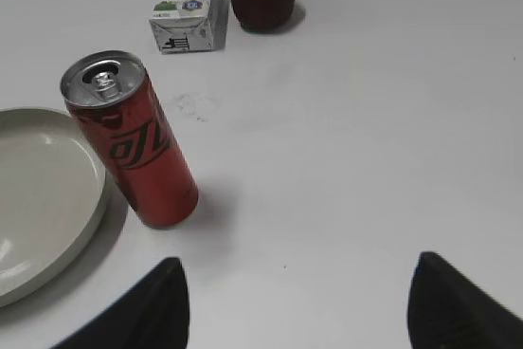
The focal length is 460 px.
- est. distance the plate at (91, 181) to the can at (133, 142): 12.8 centimetres
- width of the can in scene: 5.2 centimetres
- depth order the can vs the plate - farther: the plate
